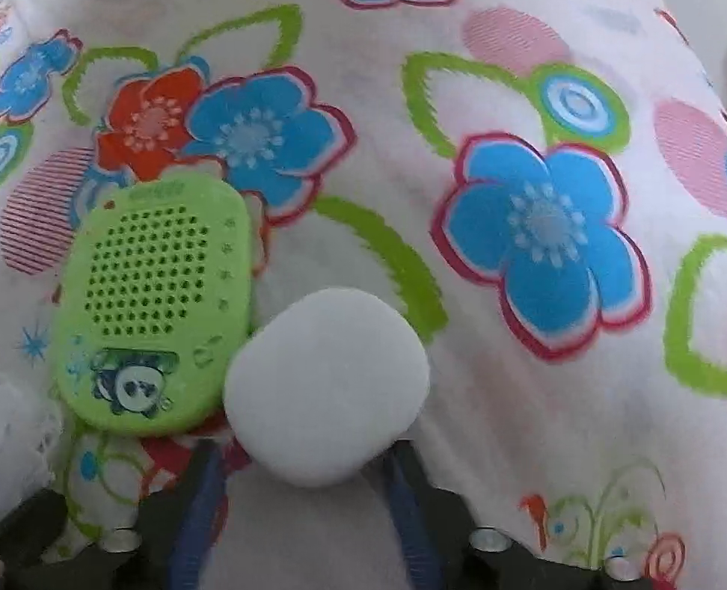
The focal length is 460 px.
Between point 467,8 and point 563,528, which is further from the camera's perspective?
point 467,8

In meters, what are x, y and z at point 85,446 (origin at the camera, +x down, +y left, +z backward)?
(0.050, 0.092, -0.128)

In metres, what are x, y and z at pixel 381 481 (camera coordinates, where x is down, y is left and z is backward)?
(0.052, -0.006, -0.121)

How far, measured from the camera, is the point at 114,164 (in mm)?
169

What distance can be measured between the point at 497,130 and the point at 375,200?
58 millimetres

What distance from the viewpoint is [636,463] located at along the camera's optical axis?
0.121 meters

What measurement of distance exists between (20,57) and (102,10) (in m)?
0.066

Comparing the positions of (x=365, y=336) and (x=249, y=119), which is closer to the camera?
(x=365, y=336)

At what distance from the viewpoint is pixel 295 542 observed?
0.117m

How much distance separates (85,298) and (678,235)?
22.1 cm

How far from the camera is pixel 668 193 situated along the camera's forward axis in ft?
0.506

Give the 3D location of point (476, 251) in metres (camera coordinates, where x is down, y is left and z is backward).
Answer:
(-0.014, -0.037, -0.147)

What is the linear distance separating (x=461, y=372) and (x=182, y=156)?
13.1 centimetres

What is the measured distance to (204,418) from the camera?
0.425ft

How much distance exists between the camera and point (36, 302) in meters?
0.148

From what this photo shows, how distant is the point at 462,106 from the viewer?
169 millimetres

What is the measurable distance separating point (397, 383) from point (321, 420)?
2.1 centimetres

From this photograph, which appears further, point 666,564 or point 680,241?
point 680,241

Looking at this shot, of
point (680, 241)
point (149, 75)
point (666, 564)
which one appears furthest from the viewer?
point (149, 75)

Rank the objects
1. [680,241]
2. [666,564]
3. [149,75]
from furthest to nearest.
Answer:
[149,75]
[680,241]
[666,564]

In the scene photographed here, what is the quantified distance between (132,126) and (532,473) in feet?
0.672

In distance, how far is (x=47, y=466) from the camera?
10.8 centimetres

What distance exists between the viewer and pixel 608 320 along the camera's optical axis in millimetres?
137
